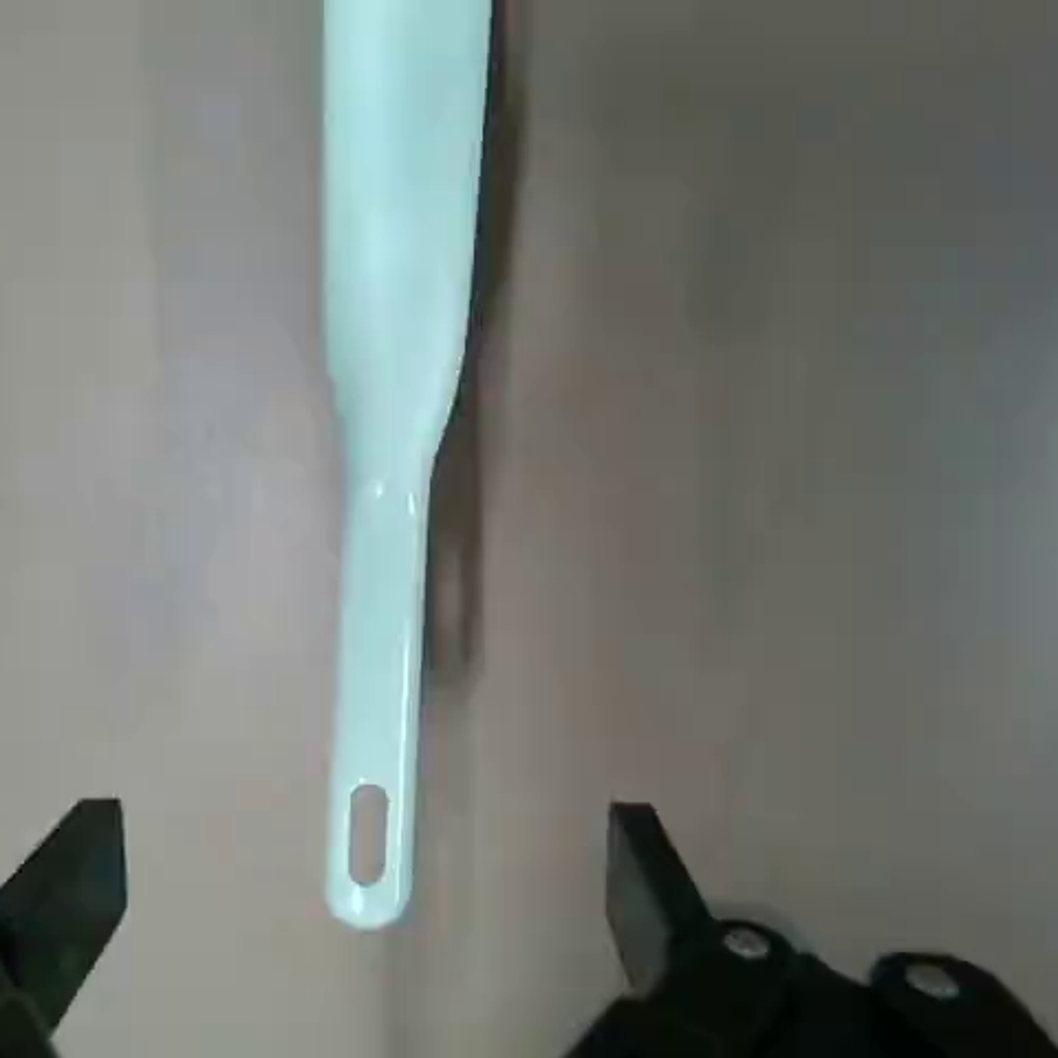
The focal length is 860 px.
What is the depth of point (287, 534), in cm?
27.9
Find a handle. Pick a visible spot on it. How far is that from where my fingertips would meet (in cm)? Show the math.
Where the fingertips would meet: pixel (370, 818), depth ≈ 15.6 cm
Handle: pixel (384, 534), depth ≈ 22.5 cm
Forward = object depth - fingertip depth = 22.5 - 15.6 = 6.9 cm
Right of the fingertips ≈ 0.0 cm
Down from the fingertips ≈ -5.2 cm
Total distance = √(forward² + right² + down²) = √(6.9² + 0.0² + (-5.2)²) = 8.6 cm
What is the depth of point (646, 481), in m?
0.269
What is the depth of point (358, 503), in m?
0.224
